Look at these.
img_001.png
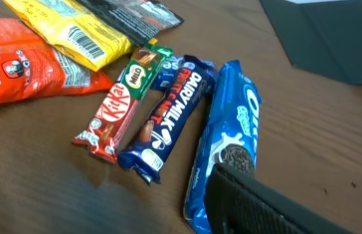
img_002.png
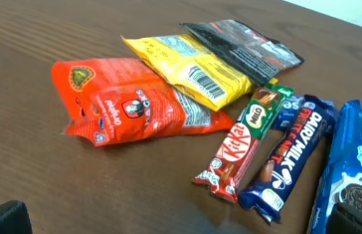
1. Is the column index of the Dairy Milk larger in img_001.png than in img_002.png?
No
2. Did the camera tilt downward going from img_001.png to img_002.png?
No
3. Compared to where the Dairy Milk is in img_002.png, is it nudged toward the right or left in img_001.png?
Left
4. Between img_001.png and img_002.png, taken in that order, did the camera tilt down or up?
Up
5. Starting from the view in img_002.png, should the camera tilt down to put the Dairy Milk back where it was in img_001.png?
Yes
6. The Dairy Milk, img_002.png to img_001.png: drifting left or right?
Left
